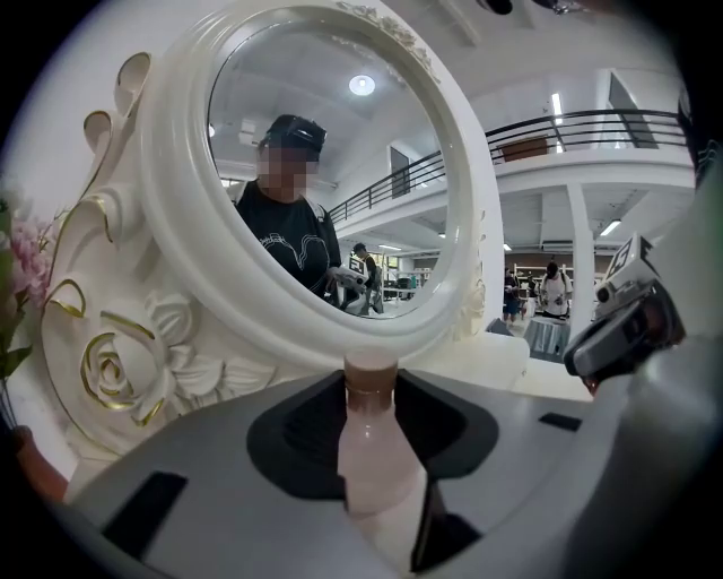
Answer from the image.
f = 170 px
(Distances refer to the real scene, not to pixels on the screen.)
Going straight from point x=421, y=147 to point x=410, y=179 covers 82.1 cm.
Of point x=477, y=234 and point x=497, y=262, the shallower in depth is point x=477, y=234.
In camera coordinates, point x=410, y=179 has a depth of 373.2 cm.
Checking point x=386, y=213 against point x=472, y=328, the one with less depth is point x=472, y=328.
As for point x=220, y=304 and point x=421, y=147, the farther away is point x=421, y=147.
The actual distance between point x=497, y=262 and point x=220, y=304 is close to 97.3 cm.
